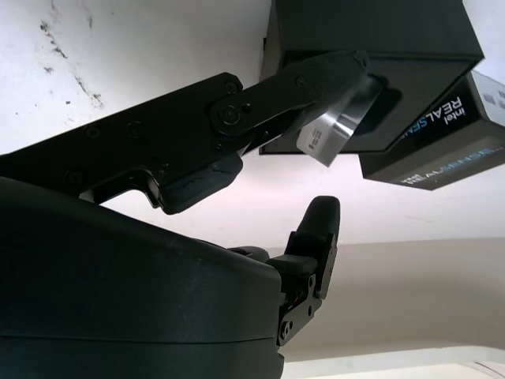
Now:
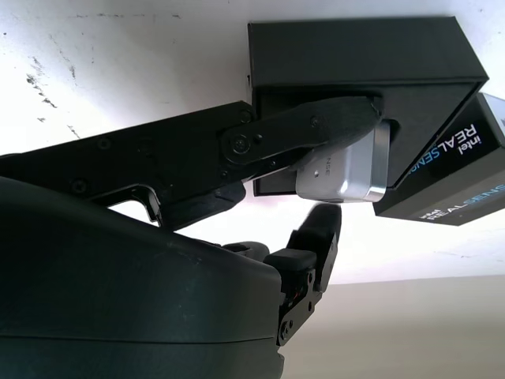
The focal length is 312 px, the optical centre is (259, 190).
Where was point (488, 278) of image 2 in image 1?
[445, 241]
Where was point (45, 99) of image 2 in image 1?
[56, 48]
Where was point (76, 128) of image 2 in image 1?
[84, 80]
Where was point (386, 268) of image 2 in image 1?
[358, 230]
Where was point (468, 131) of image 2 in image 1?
[454, 103]
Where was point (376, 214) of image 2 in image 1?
[364, 177]
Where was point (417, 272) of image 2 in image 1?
[384, 235]
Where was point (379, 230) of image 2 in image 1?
[358, 193]
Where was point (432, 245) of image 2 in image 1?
[402, 209]
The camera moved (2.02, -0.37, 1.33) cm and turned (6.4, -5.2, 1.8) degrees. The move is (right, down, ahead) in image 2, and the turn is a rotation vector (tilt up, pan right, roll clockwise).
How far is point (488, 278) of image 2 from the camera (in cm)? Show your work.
Match in image 1: (445, 241)
Lens distortion: small
Without the rotation = (445, 241) rotated by (-6.4, 5.2, -1.8) degrees = (493, 275)
Parallax in x = 493 - 488 = 5 px, too small to triangulate
Depth by eye ≈ 80.7 cm
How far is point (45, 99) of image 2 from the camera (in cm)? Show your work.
Match in image 1: (56, 48)
Lens distortion: small
Without the rotation = (56, 48) rotated by (-6.4, 5.2, -1.8) degrees = (98, 100)
Parallax in x = 98 - 45 = 53 px
Pixels from centre = 98 - 259 = -161 px
Depth = (focal length × move right - pixels from centre × move ahead) / parallax = (312 × 2.02 - (-161) × 1.33) / 53 = (630.24 - (-214.13)) / 53 = 844.37 / 53 = 15.9 cm
